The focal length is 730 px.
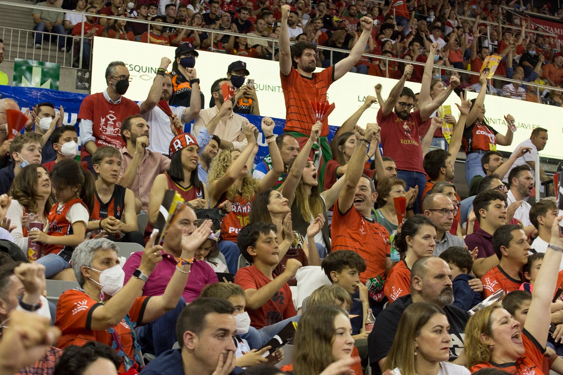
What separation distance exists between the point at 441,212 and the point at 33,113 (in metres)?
4.18

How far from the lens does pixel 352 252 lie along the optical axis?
5.10 meters

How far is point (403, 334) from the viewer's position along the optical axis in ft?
13.0

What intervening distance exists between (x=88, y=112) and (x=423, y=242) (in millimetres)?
3732

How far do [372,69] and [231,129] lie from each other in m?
5.28

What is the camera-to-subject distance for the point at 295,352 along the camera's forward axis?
11.8 ft

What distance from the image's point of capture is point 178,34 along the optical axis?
11.5 meters

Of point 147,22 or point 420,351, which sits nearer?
point 420,351

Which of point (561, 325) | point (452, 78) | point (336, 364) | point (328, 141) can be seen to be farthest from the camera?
point (328, 141)

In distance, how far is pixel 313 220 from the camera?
6.34 meters

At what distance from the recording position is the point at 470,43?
634 inches

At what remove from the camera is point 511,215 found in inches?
273

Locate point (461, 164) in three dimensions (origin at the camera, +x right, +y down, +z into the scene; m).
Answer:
(3.01, -0.39, 12.23)

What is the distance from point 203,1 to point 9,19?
3273 mm

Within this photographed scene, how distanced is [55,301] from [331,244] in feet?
8.16

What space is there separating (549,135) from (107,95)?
8852 millimetres

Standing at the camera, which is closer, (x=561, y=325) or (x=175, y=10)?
(x=561, y=325)

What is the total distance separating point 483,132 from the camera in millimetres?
9567

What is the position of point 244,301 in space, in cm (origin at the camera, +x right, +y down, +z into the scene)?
(-21, 66, 419)

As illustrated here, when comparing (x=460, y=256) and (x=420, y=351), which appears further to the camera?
(x=460, y=256)

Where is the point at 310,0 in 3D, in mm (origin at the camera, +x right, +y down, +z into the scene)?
(581, -3802, 14838)

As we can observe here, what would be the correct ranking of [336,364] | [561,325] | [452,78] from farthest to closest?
[452,78]
[561,325]
[336,364]

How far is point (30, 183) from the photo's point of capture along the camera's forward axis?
5236mm
